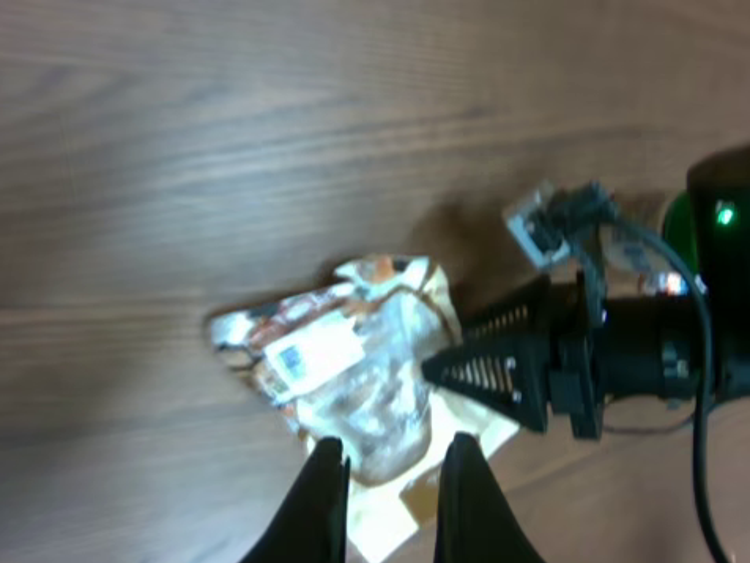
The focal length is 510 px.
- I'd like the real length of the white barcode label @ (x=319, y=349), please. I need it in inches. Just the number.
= 2.0
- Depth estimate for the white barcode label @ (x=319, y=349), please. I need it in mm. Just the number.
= 298
